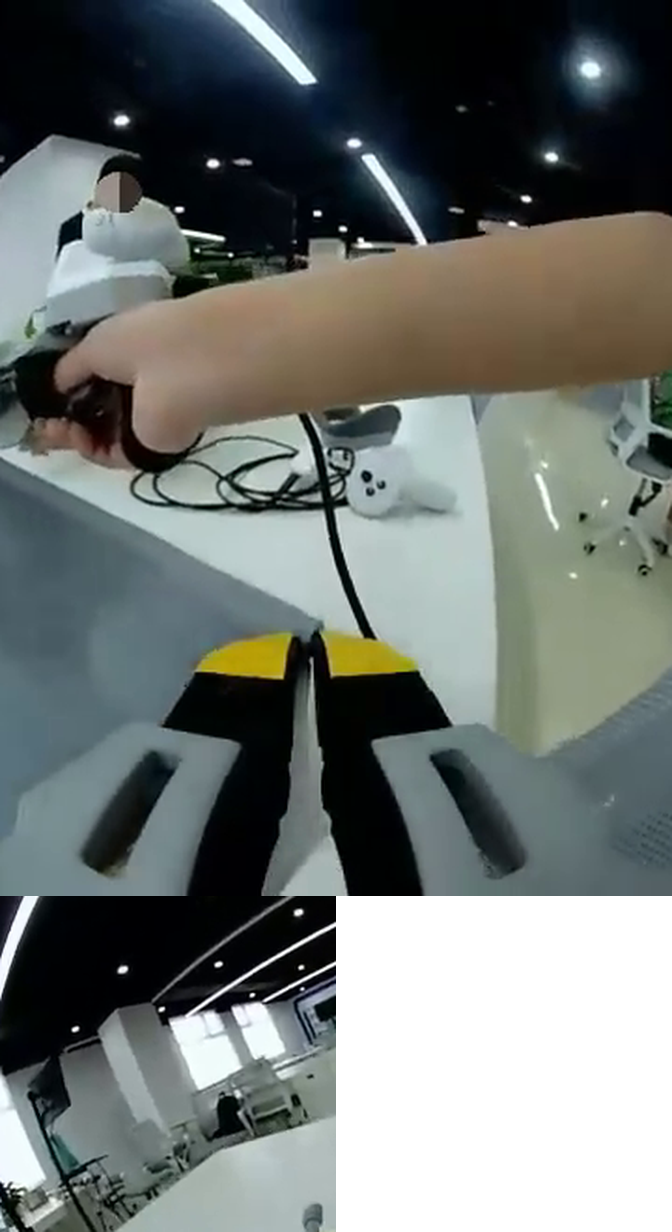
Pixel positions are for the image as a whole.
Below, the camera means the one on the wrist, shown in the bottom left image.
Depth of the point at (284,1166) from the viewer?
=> 72 cm
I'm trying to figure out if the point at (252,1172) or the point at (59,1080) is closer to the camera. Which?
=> The point at (252,1172)
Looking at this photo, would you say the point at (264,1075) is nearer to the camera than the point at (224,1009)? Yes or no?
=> Yes
